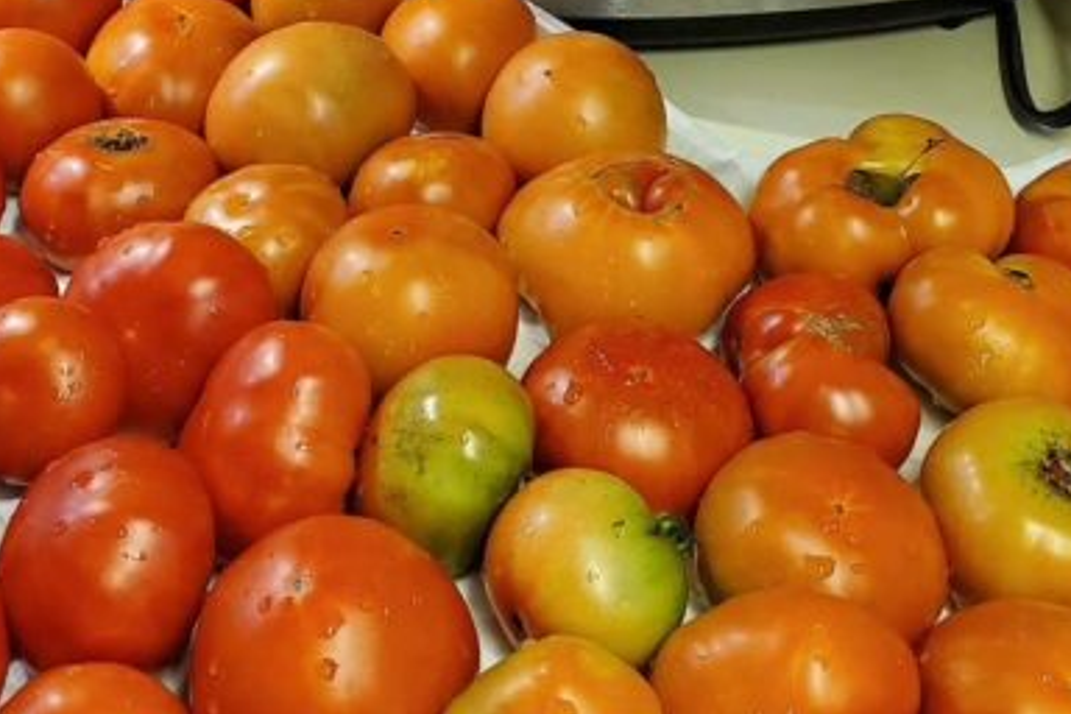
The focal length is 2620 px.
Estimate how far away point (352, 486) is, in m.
0.78
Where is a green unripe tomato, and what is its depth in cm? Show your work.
Location: (444, 456)
Endpoints: (416, 542), (478, 358)
Apparent span = √((478 − 416)² + (542 − 358)²) = 194 px
Real span ≈ 5.7 cm
Depth = focal length × real span / apparent span = 2620 × 5.7 / 194 = 77.0 cm
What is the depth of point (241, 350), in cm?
79.7
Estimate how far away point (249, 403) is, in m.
0.78
